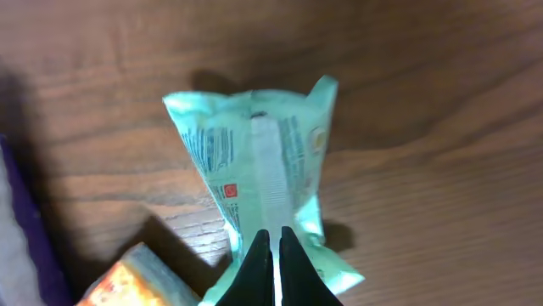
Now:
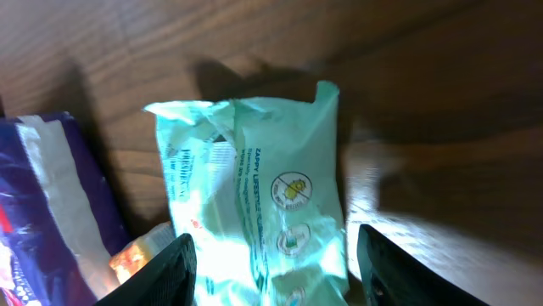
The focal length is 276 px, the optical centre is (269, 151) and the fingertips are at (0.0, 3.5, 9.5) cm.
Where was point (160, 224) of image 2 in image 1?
[133, 246]
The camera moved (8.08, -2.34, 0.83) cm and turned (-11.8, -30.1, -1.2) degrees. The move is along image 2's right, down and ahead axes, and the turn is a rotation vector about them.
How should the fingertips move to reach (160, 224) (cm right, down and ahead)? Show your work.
In image 1: (133, 246)
Lens distortion: small
With the camera's turn undone = (133, 246) rotated by (11.8, 30.1, 1.2) degrees = (289, 178)
Disparity in x = 289 − 160 = 129 px
Pixels from centre = 289 − 269 = 20 px
Depth = (focal length × move right − pixels from centre × move ahead) ÷ disparity = (276 × 8.08 − 20 × 0.83) ÷ 129 = (2230.08 − 16.6) ÷ 129 = 2213.48 ÷ 129 = 17.2 cm
Right of the camera = (x − centre x) × depth ÷ focal length = (160 − 269) × 17.2 ÷ 276 = -6.8 cm
Down from the camera = (y − centre y) × depth ÷ focal length = (224 − 151) × 17.2 ÷ 276 = 4.5 cm
Offset = (right, down, depth) − fingertips = (-6.8, 4.5, 17.2) − (0.0, 3.5, 9.5) = (-6.8, 1.0, 7.7) cm
Would closing now pinch that exact spot? no
